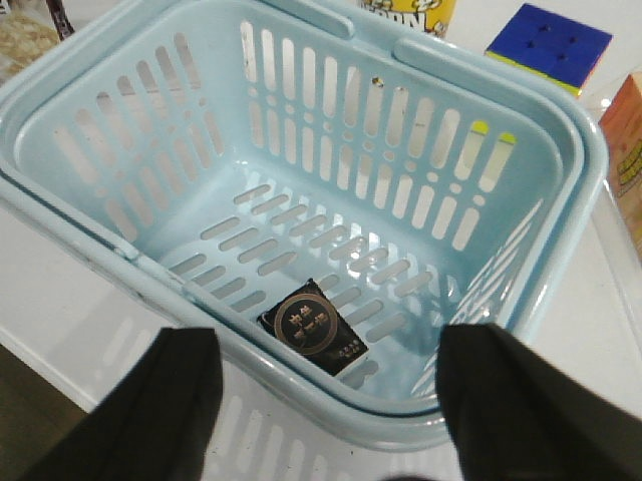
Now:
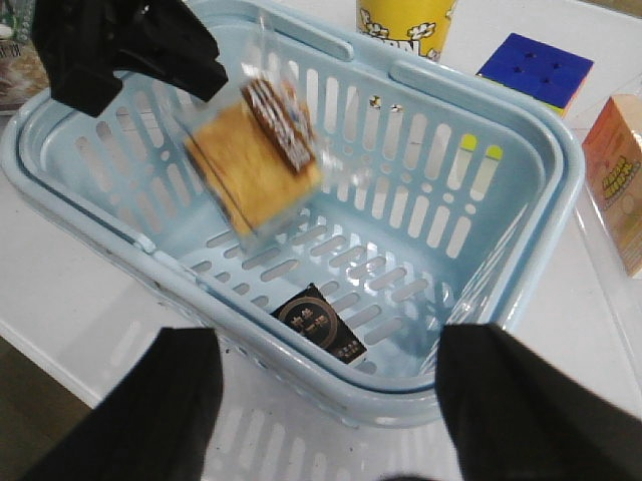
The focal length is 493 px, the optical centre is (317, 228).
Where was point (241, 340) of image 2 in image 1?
[230, 356]
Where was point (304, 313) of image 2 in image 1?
[303, 310]
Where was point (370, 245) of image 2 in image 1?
[372, 235]
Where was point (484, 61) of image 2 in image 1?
[494, 35]
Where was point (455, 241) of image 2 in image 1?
[462, 233]
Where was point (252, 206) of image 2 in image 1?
moved
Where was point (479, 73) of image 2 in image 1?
[490, 49]
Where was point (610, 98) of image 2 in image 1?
[629, 76]
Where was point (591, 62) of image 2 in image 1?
[609, 36]
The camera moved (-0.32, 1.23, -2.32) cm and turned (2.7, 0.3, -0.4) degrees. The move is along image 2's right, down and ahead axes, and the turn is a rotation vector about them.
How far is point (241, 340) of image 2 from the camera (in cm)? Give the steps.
Same point in image 1: (230, 356)
Lens distortion: small
Corrected for the turn = (230, 356) rotated by (-2.7, -0.3, 0.4) degrees = (225, 381)
Disparity in y = 381 - 340 = 41 px
Pixels from centre = 381 - 228 = 153 px
Depth = (focal length * move down - pixels from centre * move ahead) / disparity = (493 * 1.23 - 153 * (-2.32)) / 41 = (606.39 - (-354.96)) / 41 = 961.35 / 41 = 23.4 cm
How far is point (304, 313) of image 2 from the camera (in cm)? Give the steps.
Same point in image 1: (303, 310)
Lens distortion: small
Corrected for the turn = (303, 310) rotated by (-2.7, -0.3, 0.4) degrees = (300, 334)
Disparity in y = 334 - 313 = 21 px
Pixels from centre = 334 - 228 = 106 px
Depth = (focal length * move down - pixels from centre * move ahead) / disparity = (493 * 1.23 - 106 * (-2.32)) / 21 = (606.39 - (-245.92)) / 21 = 852.31 / 21 = 40.6 cm
